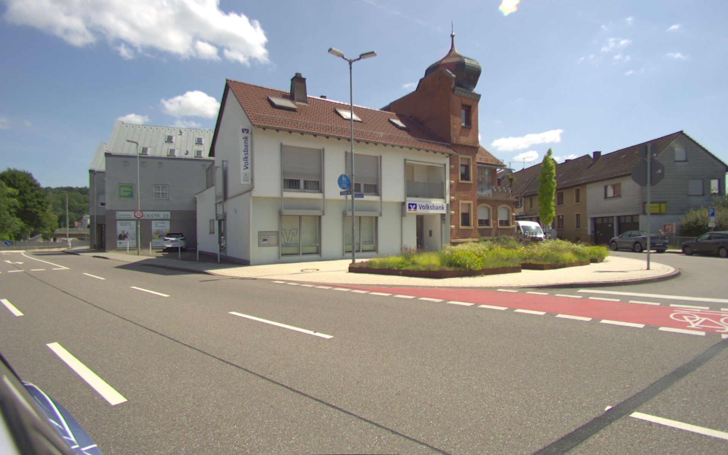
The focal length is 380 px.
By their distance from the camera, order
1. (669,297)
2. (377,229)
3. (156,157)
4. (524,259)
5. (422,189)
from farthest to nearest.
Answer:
(156,157) > (422,189) > (377,229) > (524,259) > (669,297)

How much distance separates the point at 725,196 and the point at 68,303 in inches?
1779

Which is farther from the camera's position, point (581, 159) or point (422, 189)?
point (581, 159)

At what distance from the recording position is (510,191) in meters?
28.5

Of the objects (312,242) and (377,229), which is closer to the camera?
(312,242)

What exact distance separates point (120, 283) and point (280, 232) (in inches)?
267

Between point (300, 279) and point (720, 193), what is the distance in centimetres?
3882

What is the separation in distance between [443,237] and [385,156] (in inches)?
248

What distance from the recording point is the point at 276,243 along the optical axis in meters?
17.4

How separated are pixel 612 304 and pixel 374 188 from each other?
1412 centimetres

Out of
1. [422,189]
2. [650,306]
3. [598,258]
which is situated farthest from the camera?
[422,189]

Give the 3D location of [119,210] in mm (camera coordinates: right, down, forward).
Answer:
(-21347, -1390, 33765)

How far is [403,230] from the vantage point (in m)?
21.5

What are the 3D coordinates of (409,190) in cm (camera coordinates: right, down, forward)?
(289, -195, 2138)

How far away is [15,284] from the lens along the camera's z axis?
495 inches

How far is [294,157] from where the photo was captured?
17814 mm

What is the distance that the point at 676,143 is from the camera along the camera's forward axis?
32590mm

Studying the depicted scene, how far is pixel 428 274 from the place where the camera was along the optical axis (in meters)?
11.5

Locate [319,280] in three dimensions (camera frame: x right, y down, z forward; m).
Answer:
(-1.27, 1.72, 12.43)

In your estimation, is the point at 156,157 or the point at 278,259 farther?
the point at 156,157

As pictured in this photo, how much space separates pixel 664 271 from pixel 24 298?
18.3m

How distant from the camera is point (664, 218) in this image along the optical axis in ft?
106

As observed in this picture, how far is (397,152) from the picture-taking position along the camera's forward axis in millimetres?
20930
